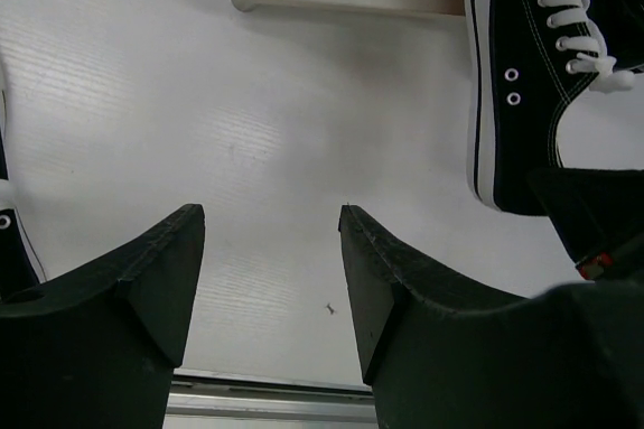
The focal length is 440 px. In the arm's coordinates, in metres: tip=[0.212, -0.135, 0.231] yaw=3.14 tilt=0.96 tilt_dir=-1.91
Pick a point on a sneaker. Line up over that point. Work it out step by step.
Sneaker: pixel (538, 48)
Where the gripper would land: (163, 185)
Error right in the image ≈ 0.226 m
Error up in the image ≈ 0.095 m
Image right, in the arm's axes = (cos(yaw), sin(yaw)) = (cos(3.14), sin(3.14)) = (-1.000, 0.002)
Image up, in the arm's axes = (-sin(yaw), cos(yaw)) = (-0.002, -1.000)
Move = error right × image right + error up × image up = 0.226 × (-1.000, 0.002) + 0.095 × (-0.002, -1.000) = (-0.226, -0.095) m
Goal = tip + move = (0.212, -0.135) + (-0.226, -0.095) = (-0.014, -0.230) m
Distance to move = √((-0.226)² + (-0.095)²) = 0.245 m
Lined up already (within 0.02 m)? 0.245 ≥ 0.02, so no
